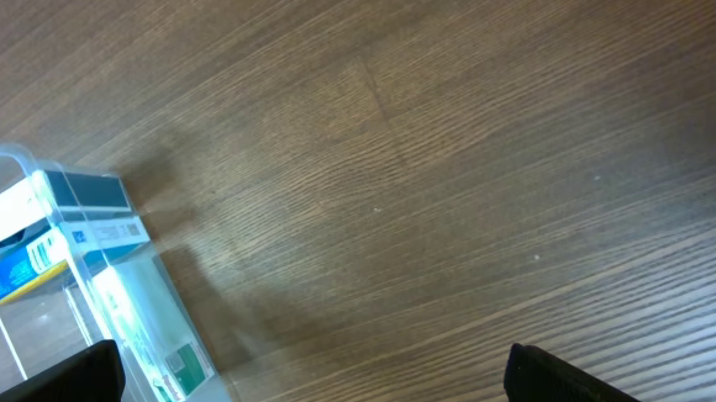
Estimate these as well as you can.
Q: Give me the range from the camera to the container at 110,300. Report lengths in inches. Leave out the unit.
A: 11.9
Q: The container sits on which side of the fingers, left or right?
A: left
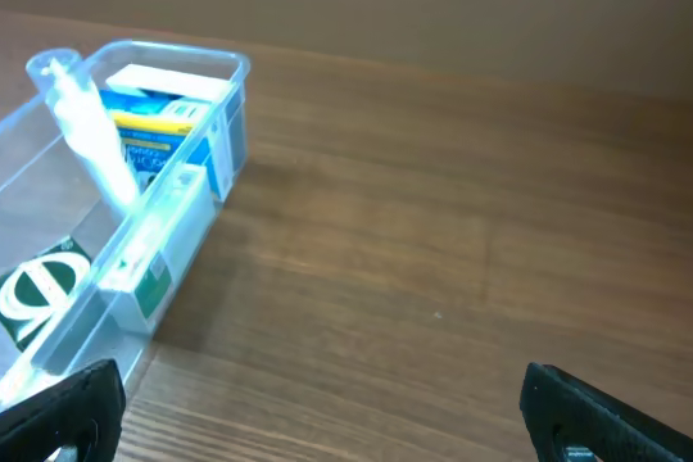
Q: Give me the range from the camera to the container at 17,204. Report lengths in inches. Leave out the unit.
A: 12.4
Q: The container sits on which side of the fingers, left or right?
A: left
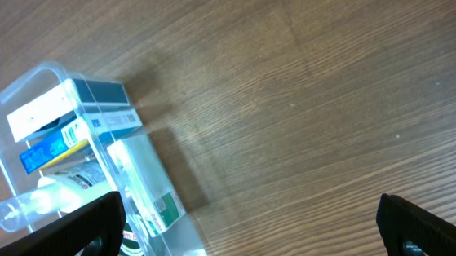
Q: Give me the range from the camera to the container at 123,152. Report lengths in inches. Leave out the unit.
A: 12.1
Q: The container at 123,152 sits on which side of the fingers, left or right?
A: left
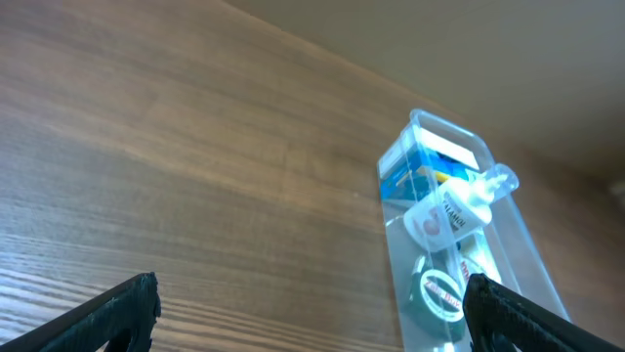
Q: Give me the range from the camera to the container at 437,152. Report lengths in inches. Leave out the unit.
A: 15.9
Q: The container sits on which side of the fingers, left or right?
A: right
